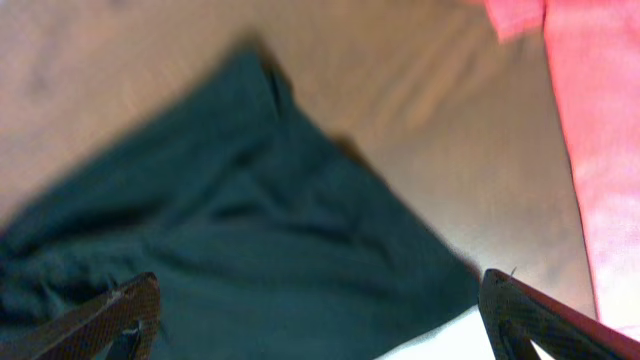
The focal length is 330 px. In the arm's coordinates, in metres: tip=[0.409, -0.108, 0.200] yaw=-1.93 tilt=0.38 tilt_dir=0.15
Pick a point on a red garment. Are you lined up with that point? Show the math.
Red garment: pixel (592, 26)
Spot straight below the gripper: (361, 194)
Error right in the image ~ 0.168 m
Error up in the image ~ 0.135 m
Image right, in the arm's axes = (cos(yaw), sin(yaw)) = (cos(-1.93), sin(-1.93)) = (-0.352, -0.936)
Image up, in the arm's axes = (-sin(yaw), cos(yaw)) = (0.936, -0.352)
Move = error right * image right + error up * image up = 0.168 * (-0.352, -0.936) + 0.135 * (0.936, -0.352) = (0.067, -0.205) m
New position = tip + move = (0.409, -0.108) + (0.067, -0.205) = (0.476, -0.313) m
Length of the move = sqrt(0.067**2 + (-0.205)**2) = 0.216 m
Lined up (within 0.02 m)? 0.216 >= 0.02, so no
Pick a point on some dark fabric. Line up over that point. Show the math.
Dark fabric: pixel (225, 203)
Spot straight below the gripper: (361, 194)
Error right in the image ~ -0.136 m
Error up in the image ~ -0.015 m
Image right, in the arm's axes = (cos(yaw), sin(yaw)) = (cos(-1.93), sin(-1.93)) = (-0.352, -0.936)
Image up, in the arm's axes = (-sin(yaw), cos(yaw)) = (0.936, -0.352)
Move = error right * image right + error up * image up = -0.136 * (-0.352, -0.936) + (-0.015) * (0.936, -0.352) = (0.034, 0.133) m
New position = tip + move = (0.409, -0.108) + (0.034, 0.133) = (0.443, 0.025) m
Length of the move = sqrt(0.034**2 + 0.133**2) = 0.137 m
Lined up before moving (within 0.02 m)? 0.137 >= 0.02, so no
